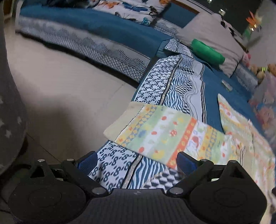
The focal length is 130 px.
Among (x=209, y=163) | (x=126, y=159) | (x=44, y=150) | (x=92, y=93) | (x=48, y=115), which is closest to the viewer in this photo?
(x=209, y=163)

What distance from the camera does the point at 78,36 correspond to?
2.388ft

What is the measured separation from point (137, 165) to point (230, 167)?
11.8 centimetres

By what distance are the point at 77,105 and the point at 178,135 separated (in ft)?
1.813

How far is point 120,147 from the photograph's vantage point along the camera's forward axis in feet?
0.647

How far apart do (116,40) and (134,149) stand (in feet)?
2.300

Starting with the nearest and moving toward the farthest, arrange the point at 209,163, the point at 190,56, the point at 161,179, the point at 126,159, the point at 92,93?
the point at 209,163
the point at 161,179
the point at 126,159
the point at 190,56
the point at 92,93

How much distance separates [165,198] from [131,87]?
0.809 meters

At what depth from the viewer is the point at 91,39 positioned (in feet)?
2.376

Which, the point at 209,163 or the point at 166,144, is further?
the point at 166,144

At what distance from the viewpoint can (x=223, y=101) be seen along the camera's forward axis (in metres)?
0.342

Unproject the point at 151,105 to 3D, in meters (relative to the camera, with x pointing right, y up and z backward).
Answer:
(0.026, 0.012, -0.258)

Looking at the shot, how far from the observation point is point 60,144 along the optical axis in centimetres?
45.0

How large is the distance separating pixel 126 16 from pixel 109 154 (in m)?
1.232

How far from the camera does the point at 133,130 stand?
217mm

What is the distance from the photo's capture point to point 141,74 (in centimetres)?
76.3

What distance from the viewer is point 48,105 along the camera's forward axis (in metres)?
0.540

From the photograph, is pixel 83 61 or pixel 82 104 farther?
pixel 83 61

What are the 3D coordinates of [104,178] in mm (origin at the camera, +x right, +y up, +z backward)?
(-44, -86, -154)

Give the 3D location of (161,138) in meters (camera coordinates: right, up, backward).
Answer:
(0.034, -0.039, -0.188)

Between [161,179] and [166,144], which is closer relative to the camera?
[161,179]

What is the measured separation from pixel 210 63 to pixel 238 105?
0.485 meters

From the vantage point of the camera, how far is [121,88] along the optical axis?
0.797 m
